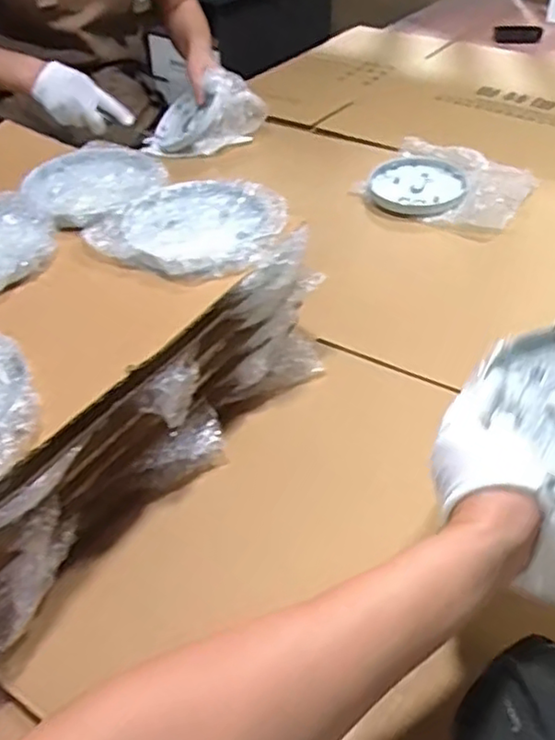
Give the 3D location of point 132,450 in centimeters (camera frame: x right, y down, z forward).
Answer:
(-11.5, 6.4, 53.1)

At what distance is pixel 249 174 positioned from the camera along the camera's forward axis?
1.004 meters

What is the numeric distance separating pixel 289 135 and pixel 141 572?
2.429 ft

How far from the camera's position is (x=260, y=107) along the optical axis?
1015 mm

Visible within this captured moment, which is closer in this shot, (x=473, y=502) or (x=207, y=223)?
(x=473, y=502)

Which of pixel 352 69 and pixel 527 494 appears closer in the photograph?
pixel 527 494

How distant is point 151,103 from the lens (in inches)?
45.83

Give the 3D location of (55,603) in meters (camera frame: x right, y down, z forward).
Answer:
(-0.168, 0.176, 0.509)

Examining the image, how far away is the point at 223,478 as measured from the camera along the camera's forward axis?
1.928 ft

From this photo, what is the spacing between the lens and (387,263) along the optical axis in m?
0.832

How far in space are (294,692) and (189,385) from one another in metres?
0.279

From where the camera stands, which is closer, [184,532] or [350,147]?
[184,532]

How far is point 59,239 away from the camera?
60.4 centimetres

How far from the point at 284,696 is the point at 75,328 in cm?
37.9

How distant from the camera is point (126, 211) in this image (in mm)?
621

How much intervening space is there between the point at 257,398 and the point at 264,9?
1.480m

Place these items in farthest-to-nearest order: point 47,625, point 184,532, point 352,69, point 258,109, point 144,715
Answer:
1. point 352,69
2. point 258,109
3. point 184,532
4. point 47,625
5. point 144,715

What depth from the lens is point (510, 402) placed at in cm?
48.5

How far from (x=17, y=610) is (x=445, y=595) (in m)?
0.293

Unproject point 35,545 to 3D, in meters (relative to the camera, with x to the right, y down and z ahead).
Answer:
(-0.172, 0.125, 0.478)

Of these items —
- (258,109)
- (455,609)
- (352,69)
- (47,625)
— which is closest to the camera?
(455,609)

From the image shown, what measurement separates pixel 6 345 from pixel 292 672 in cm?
31.0

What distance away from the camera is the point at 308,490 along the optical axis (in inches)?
24.24
